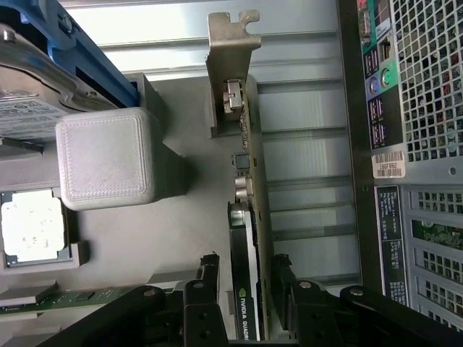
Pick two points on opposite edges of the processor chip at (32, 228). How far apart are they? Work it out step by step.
Real span: about 5.0 cm
Edges: (29, 191), (36, 260)
Span in the image = sqrt((36 - 29)^2 + (260 - 191)^2) = 69 px
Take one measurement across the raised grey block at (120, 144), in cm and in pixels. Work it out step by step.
Real span: about 2.8 cm
Edges: (116, 109), (127, 205)
Span in the image = sqrt((127 - 116)^2 + (205 - 109)^2) = 97 px
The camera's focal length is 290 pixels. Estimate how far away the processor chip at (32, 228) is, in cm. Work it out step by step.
Distance from the camera = focal length * real span / span in the image = 290 * 5.0 / 69 = 21.0 cm
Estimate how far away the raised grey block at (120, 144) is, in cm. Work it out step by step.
Distance from the camera = focal length * real span / span in the image = 290 * 2.8 / 97 = 8.4 cm
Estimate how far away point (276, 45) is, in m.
0.231
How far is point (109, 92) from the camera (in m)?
0.141
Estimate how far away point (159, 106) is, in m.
0.212
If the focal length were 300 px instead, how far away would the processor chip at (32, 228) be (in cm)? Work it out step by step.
Distance from the camera = focal length * real span / span in the image = 300 * 5.0 / 69 = 21.7 cm
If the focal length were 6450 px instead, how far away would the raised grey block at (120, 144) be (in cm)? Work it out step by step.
Distance from the camera = focal length * real span / span in the image = 6450 * 2.8 / 97 = 186.2 cm
